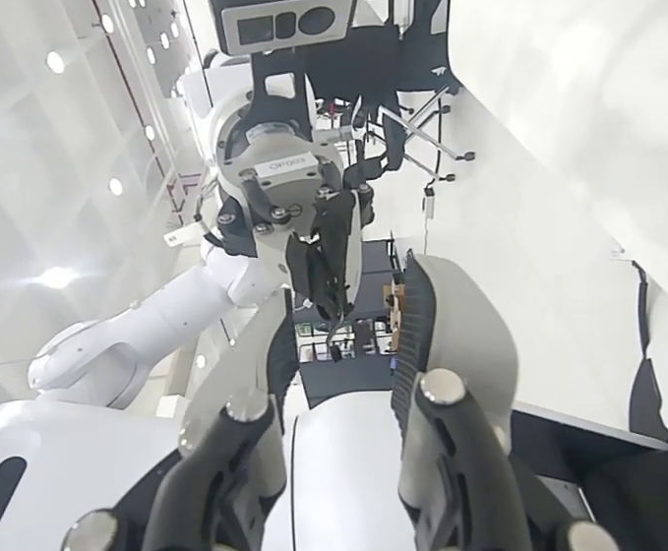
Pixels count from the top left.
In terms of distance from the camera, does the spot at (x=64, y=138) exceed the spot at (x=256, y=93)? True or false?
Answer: True
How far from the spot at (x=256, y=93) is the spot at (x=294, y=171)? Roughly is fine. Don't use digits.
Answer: Seven centimetres
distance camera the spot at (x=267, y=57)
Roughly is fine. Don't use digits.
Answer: Twenty-six centimetres
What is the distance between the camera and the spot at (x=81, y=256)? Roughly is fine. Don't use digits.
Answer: Five hundred fifty centimetres
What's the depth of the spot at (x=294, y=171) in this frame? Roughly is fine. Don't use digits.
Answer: Twenty-five centimetres
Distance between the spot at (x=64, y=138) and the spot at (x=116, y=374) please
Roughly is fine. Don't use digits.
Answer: Five hundred ninety-nine centimetres
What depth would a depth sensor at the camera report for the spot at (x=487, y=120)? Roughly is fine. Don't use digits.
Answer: Two hundred thirty-five centimetres
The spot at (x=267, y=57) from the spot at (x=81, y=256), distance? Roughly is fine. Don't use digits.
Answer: Six hundred nine centimetres
